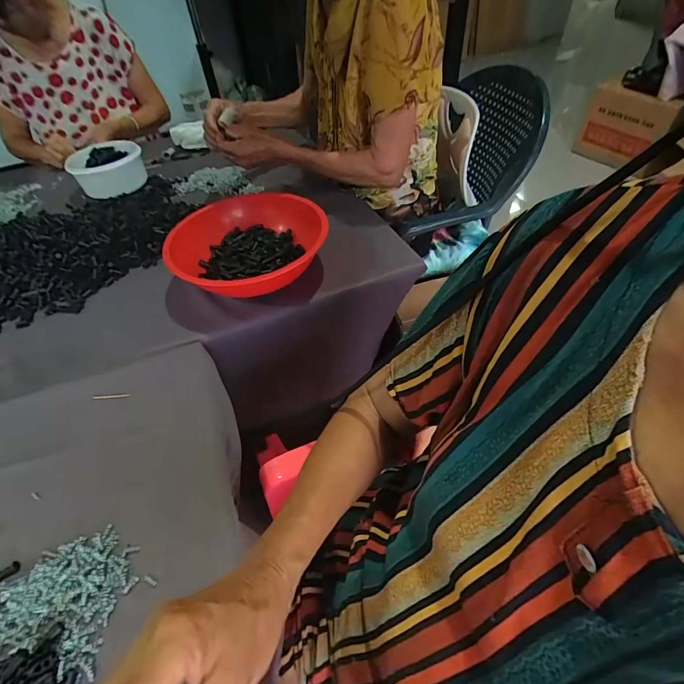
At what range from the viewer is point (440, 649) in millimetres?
245

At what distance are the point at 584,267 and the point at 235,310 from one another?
0.48 metres

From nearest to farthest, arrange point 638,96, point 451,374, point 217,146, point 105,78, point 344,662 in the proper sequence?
point 451,374 < point 344,662 < point 217,146 < point 105,78 < point 638,96

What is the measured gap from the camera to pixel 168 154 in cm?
101.5

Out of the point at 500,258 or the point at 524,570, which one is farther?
the point at 500,258

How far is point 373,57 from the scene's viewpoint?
1.821 feet

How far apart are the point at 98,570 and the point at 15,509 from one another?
12.7 cm

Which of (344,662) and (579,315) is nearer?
(579,315)

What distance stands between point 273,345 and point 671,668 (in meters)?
0.55

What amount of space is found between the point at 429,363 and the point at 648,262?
152 millimetres

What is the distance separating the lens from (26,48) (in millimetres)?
919

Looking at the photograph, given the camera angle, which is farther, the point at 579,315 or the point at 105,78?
the point at 105,78

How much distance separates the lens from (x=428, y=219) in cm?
74.2

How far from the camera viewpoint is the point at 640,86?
156.4 cm

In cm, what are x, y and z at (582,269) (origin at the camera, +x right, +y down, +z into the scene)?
(12.5, -3.7, 19.5)

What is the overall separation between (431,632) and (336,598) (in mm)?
160

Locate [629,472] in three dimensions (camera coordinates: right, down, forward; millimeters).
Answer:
(115, 52, 151)

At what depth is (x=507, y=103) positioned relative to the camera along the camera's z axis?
0.72 meters

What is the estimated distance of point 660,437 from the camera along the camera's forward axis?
150mm

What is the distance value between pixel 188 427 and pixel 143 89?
3.765 ft

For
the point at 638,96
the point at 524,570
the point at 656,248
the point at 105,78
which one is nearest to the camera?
the point at 656,248

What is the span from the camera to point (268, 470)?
17.15 inches

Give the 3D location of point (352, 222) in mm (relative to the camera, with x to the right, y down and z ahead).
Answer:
(20, -230, 725)
